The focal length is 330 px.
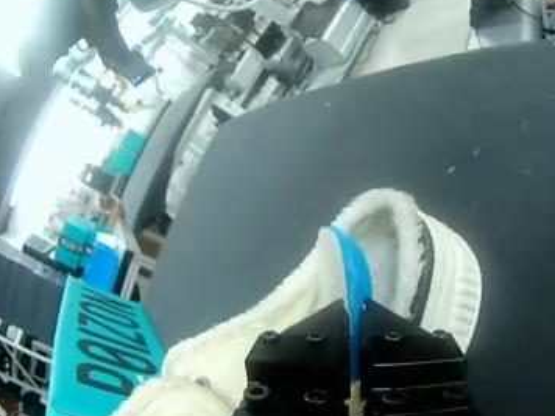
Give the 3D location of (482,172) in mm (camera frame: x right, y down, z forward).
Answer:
(114, -19, 158)

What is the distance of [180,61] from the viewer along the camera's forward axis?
3.582m

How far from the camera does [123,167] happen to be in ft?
8.357

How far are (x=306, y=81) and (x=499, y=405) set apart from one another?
213.0 centimetres

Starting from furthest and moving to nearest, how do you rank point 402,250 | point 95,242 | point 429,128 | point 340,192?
1. point 95,242
2. point 340,192
3. point 429,128
4. point 402,250

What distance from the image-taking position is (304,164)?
31.4 cm

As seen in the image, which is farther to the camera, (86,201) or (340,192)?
(86,201)

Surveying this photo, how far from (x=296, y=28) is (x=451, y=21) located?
33.58 inches

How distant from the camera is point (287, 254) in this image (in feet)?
0.896

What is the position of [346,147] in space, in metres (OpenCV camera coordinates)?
(0.058, -0.052, 0.272)

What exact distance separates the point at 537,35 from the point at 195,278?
98.5 centimetres

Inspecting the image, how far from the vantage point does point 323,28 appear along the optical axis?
66.32 inches

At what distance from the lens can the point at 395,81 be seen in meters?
0.258

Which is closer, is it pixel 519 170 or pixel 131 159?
pixel 519 170

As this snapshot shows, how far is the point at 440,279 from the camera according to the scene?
113 mm

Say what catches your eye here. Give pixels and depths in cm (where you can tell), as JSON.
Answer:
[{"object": "shoe", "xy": [431, 264], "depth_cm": 11.4}, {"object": "blue insole", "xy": [354, 278]}]

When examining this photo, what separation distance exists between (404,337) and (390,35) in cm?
201.5

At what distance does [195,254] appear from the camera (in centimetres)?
44.5
